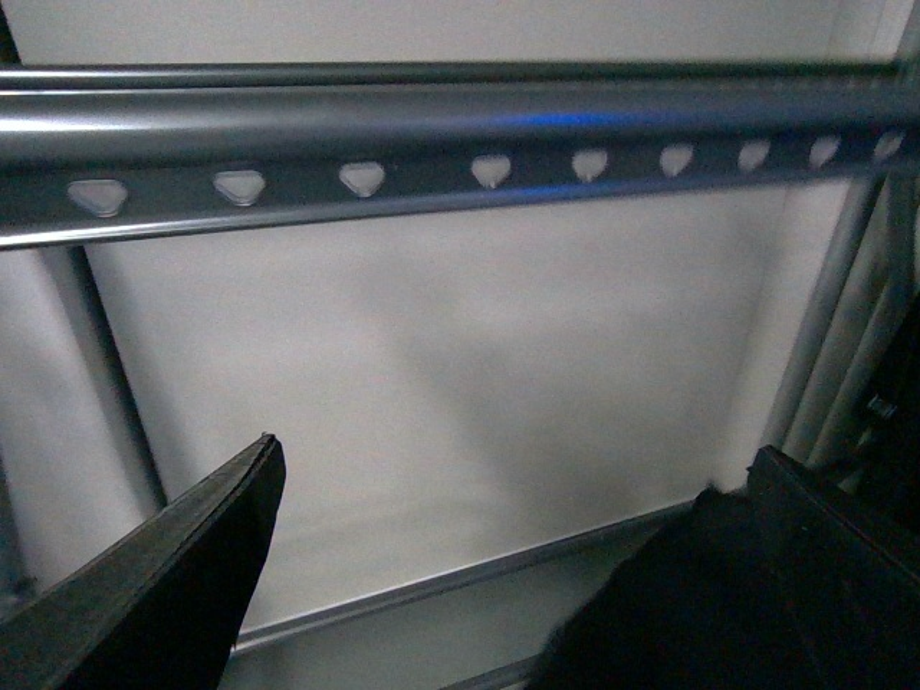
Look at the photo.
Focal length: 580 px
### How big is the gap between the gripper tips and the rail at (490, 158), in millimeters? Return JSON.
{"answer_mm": 203}

